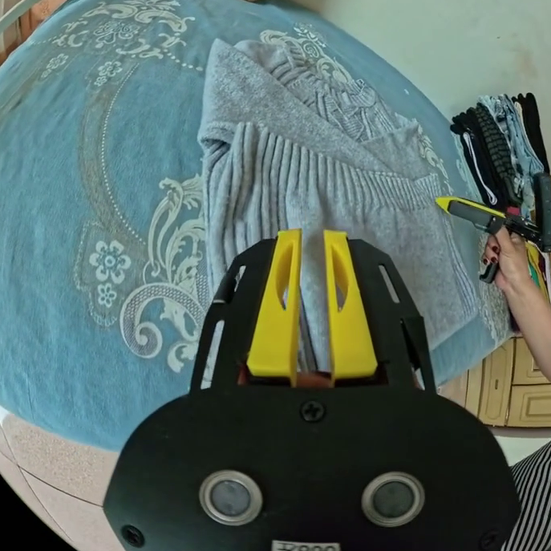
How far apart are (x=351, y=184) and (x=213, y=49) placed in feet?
1.103

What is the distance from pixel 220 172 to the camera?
0.255 m

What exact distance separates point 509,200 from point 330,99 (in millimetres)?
1002

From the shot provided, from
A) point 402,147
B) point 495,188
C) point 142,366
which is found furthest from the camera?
point 495,188

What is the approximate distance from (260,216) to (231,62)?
27.4 cm

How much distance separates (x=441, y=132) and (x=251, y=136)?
95.7 cm

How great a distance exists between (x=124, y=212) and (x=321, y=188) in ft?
0.854

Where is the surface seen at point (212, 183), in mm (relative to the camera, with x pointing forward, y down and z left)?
(252, -108, 79)

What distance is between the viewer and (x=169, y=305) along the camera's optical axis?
0.235 meters

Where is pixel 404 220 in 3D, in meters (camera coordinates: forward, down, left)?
(0.383, -0.103, -0.253)

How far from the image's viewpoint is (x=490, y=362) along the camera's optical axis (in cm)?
143.8

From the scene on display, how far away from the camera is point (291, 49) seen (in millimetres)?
328

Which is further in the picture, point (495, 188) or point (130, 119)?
point (495, 188)

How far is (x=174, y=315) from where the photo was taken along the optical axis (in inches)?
9.27

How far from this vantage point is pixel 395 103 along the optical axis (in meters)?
0.506

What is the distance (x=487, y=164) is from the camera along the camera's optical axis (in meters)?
0.603

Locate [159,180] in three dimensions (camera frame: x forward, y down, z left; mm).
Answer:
(242, -110, 147)

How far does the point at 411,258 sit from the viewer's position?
37.6 cm

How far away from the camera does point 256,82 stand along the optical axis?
0.906 feet

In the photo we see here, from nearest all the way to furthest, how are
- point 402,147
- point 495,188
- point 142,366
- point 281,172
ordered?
point 142,366, point 281,172, point 402,147, point 495,188

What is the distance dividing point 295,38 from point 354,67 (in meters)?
0.209

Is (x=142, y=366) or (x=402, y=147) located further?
(x=402, y=147)
